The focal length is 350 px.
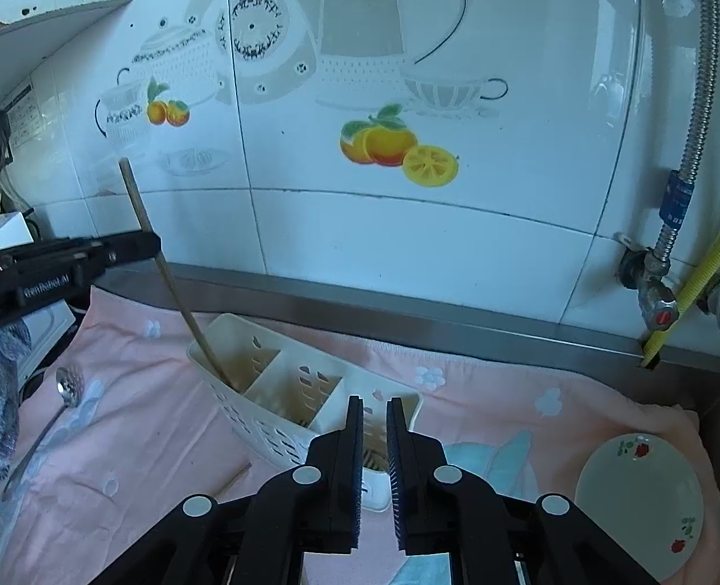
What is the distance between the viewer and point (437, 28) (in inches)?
7.89

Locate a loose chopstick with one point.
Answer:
(235, 481)

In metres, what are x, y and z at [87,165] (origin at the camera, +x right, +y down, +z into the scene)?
(-0.386, -0.189, 0.365)

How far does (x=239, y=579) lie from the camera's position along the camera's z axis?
43 mm

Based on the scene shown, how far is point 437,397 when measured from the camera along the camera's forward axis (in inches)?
15.22

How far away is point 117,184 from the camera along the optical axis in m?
0.376

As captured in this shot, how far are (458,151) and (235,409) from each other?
284mm

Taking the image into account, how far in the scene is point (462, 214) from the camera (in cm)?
29.1

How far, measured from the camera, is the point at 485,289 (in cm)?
33.2

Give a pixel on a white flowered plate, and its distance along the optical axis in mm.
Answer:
(640, 503), 241 mm

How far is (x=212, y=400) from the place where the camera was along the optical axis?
0.396 m

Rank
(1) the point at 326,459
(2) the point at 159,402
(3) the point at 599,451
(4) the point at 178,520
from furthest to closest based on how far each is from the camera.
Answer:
(2) the point at 159,402 > (3) the point at 599,451 > (1) the point at 326,459 > (4) the point at 178,520

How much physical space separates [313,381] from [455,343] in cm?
15.1

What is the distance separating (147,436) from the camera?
34.9 cm

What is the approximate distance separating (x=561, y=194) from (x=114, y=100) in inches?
18.89

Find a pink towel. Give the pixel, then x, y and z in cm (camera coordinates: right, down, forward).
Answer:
(154, 446), at (-24.9, 17.8, 33.9)

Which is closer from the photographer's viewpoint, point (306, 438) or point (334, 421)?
point (306, 438)

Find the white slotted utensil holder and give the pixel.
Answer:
(279, 377)

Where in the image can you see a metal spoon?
[66,383]

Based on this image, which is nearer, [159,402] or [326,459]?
[326,459]

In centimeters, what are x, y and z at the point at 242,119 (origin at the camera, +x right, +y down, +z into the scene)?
(-10.9, -16.2, 28.7)

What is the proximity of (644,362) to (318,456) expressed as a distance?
1.266 ft
